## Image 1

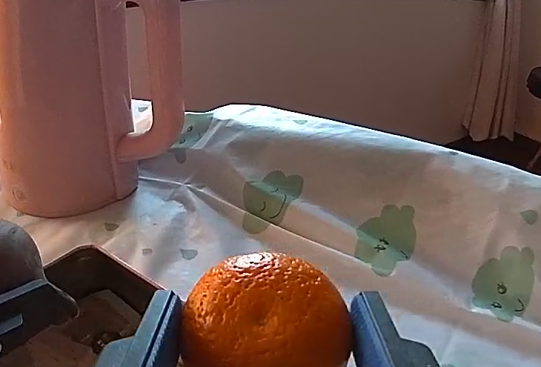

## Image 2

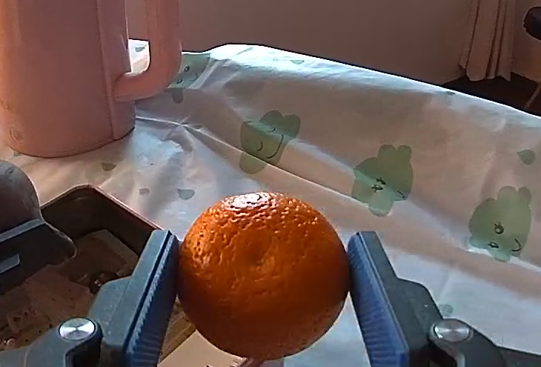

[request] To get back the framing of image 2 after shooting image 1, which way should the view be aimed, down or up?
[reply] down
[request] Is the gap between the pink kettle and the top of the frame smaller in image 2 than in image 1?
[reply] yes
